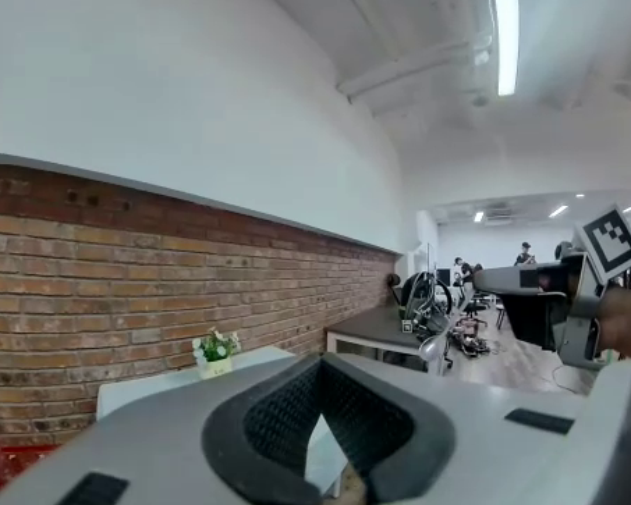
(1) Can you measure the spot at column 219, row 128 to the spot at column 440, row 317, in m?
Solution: About 1.86 metres.
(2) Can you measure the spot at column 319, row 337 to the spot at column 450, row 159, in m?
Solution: About 2.95 metres.
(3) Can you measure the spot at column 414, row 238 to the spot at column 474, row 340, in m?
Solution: About 1.74 metres.
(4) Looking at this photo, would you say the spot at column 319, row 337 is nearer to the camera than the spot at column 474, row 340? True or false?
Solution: True.
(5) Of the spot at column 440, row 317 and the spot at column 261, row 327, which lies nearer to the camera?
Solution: The spot at column 261, row 327.
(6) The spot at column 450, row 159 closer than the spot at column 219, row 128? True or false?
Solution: False.
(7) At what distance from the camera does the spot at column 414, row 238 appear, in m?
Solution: About 2.81 metres.
